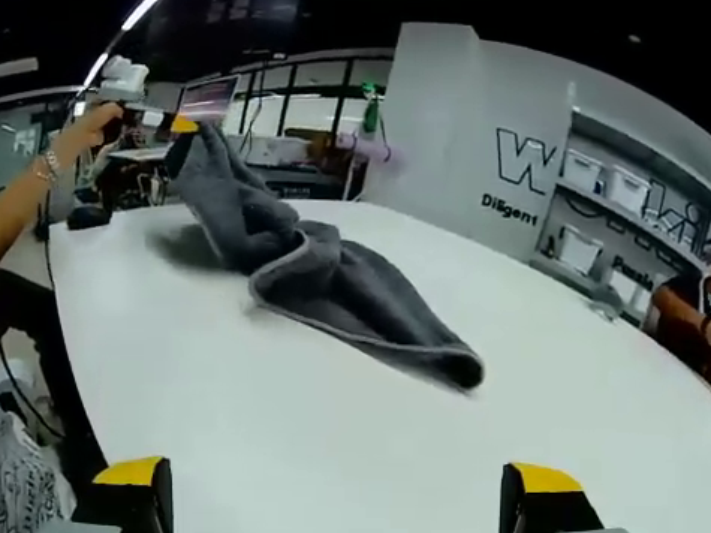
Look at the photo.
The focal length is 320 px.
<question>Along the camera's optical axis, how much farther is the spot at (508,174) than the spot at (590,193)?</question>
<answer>About 2.5 feet.</answer>
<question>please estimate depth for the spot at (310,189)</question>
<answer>Close to 8.5 feet.</answer>
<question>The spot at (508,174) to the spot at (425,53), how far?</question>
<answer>That's roughly 4.6 feet.</answer>
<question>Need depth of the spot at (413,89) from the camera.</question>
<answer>Approximately 8.6 feet.</answer>
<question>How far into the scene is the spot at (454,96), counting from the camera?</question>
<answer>About 8.1 feet.</answer>
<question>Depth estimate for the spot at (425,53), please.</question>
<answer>About 8.1 feet.</answer>
